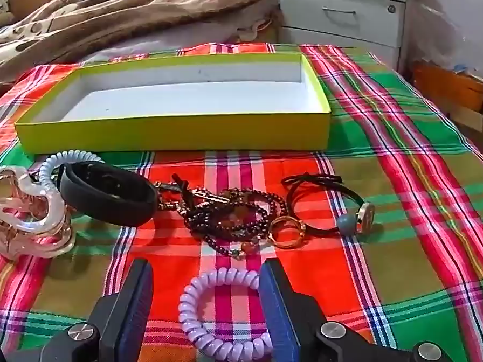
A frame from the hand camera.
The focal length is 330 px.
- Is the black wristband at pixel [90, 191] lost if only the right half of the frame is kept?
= yes
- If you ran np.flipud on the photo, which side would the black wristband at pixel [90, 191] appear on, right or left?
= left
